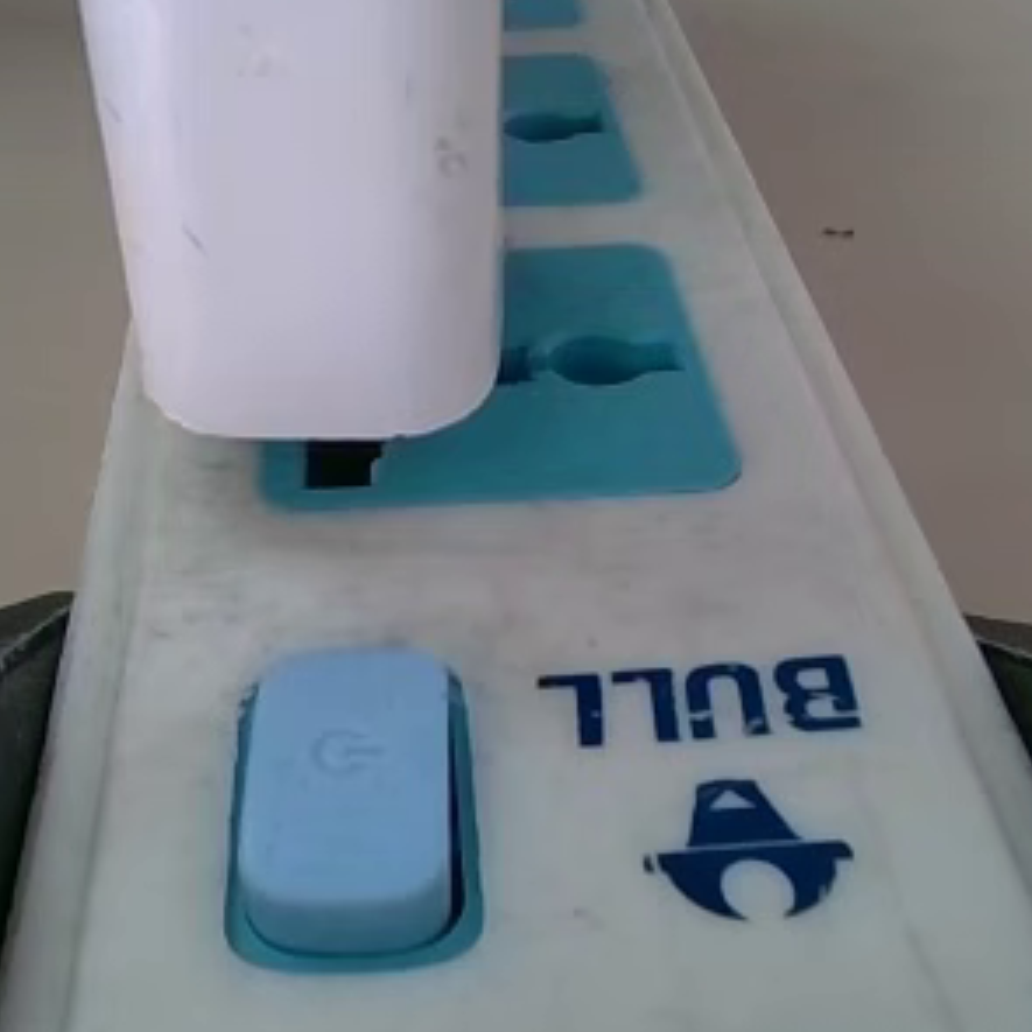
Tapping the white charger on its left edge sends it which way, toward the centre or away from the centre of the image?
toward the centre

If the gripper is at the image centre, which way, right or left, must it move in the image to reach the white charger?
left

